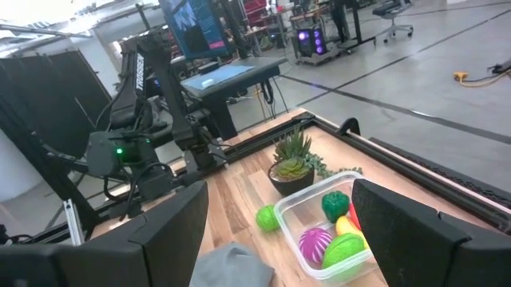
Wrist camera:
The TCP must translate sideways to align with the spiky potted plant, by 2.3 inches right.
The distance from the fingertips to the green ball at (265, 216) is 15.9 inches.
